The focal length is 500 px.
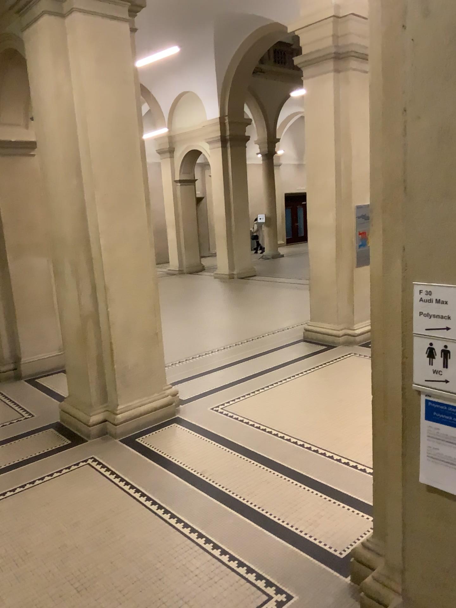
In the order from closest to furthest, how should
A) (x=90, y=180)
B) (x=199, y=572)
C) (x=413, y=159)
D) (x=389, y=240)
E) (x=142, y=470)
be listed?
(x=413, y=159) < (x=389, y=240) < (x=199, y=572) < (x=142, y=470) < (x=90, y=180)

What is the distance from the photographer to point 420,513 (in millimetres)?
2211

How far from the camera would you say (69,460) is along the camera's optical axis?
445cm

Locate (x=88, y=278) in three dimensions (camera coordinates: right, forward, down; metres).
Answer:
(-1.34, 4.85, -0.19)

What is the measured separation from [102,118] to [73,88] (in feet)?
1.16

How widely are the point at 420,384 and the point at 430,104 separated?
3.64ft

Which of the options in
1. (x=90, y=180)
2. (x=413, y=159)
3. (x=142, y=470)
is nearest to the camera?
(x=413, y=159)

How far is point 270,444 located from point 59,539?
6.36 ft

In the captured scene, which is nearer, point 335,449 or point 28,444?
point 335,449

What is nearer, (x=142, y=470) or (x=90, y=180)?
(x=142, y=470)

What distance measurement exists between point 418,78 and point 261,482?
3.12 meters

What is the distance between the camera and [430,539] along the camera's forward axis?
2.17 meters

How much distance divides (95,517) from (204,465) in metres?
1.01

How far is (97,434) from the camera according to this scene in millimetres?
4914

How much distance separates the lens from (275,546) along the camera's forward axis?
127 inches

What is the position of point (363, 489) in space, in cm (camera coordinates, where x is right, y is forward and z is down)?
(102, 377, 144)

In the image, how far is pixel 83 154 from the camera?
4613mm

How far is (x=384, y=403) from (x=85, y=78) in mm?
3866

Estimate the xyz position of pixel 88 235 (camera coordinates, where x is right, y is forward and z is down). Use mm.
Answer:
(-1327, 4801, -593)

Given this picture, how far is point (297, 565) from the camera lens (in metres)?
3.05

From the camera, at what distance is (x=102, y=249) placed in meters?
4.90

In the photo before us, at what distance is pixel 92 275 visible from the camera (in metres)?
4.86

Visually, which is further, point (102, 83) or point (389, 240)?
point (102, 83)
